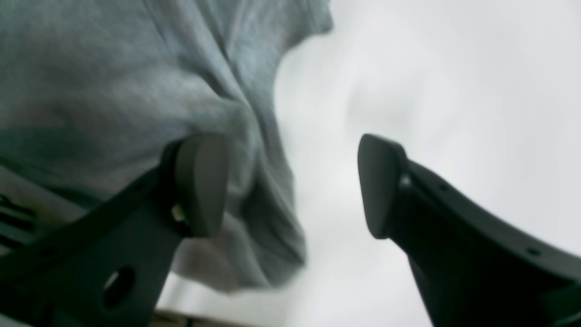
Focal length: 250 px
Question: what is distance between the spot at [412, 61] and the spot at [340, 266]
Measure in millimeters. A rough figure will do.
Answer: Around 167 mm

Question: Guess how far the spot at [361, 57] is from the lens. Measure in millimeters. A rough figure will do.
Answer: Around 181 mm

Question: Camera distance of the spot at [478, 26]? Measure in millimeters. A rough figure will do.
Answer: Around 188 mm

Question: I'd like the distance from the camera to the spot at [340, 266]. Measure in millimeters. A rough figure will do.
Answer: Around 199 mm

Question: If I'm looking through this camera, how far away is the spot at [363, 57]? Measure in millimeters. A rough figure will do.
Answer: Around 181 mm

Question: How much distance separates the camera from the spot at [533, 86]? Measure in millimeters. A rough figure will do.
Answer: Around 203 mm

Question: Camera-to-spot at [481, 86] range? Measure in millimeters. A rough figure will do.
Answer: Around 197 mm

